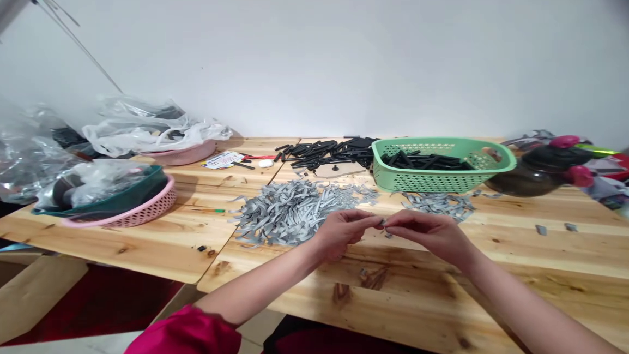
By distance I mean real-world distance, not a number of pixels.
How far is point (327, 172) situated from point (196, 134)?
495mm

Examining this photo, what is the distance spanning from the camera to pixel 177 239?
0.377m

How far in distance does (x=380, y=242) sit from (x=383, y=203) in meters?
0.133

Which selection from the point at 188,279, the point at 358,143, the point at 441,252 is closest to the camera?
the point at 441,252

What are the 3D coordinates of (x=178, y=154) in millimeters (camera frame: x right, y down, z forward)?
(-512, -111, 622)

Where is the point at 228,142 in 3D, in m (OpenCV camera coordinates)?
(-0.435, -0.230, 0.854)

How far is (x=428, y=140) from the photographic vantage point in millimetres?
519

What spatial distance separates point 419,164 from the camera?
0.485m

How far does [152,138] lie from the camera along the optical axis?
581 mm

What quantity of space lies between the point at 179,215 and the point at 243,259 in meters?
0.266

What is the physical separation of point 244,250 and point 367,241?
0.261 meters

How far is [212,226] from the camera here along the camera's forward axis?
1.324 feet

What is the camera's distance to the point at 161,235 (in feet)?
1.288

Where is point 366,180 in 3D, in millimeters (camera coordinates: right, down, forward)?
(157, 15, 518)

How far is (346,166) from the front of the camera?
56.9 centimetres

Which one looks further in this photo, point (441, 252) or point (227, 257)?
point (227, 257)

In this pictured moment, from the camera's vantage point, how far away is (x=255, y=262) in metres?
0.325

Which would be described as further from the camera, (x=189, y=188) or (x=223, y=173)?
(x=223, y=173)

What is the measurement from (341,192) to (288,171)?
8.72 inches

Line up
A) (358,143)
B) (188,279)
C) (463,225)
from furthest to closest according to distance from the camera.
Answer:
(358,143) > (463,225) > (188,279)

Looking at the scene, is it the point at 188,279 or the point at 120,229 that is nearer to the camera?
the point at 188,279

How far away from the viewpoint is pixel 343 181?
0.523 meters

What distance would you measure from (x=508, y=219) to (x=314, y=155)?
0.558m
